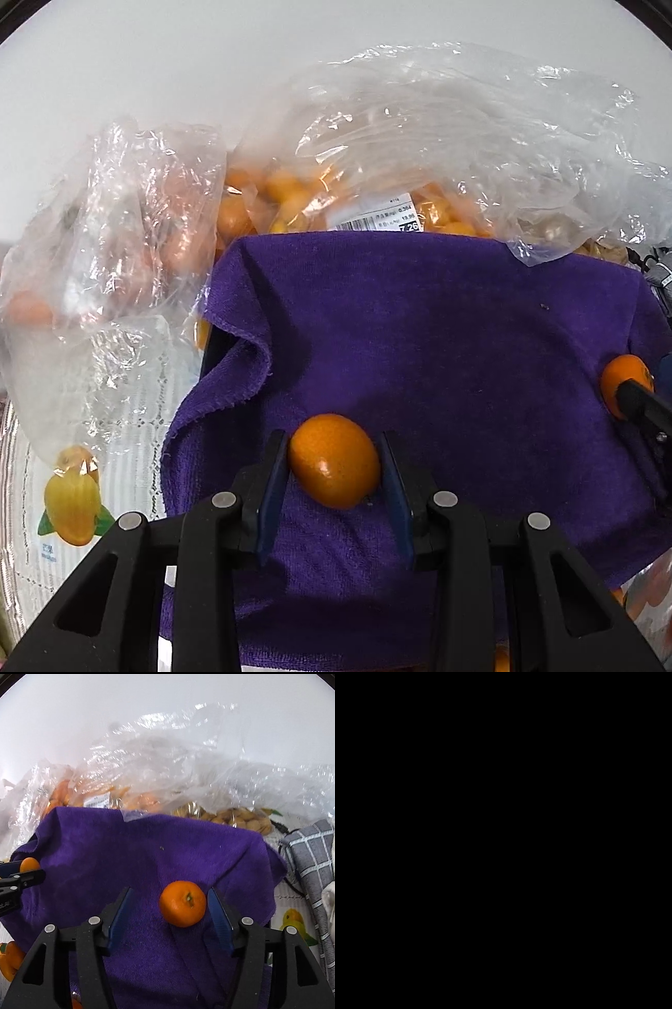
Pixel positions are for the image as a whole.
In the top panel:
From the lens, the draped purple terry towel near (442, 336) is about 17.4 centimeters away.
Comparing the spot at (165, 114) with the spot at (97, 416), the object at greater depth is the spot at (165, 114).
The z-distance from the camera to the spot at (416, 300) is 18.4 centimeters.
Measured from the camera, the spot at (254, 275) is 17.0 centimeters away.
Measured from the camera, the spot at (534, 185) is 17.9 centimeters away.
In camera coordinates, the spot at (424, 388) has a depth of 15.7 centimeters.
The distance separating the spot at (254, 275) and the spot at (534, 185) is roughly 20.3 centimeters.
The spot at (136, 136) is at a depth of 14.3 centimeters.
